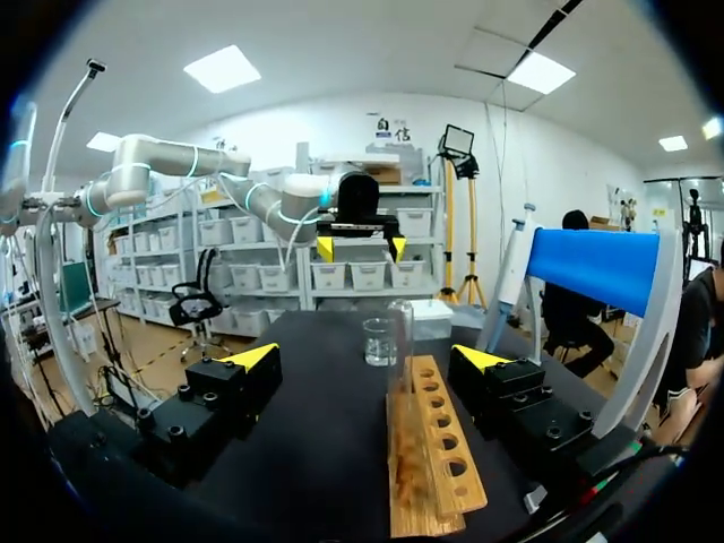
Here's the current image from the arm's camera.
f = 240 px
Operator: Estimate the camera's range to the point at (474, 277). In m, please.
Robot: 1.96 m
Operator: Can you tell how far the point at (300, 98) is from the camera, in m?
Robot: 2.22 m
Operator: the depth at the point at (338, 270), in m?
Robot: 1.92 m
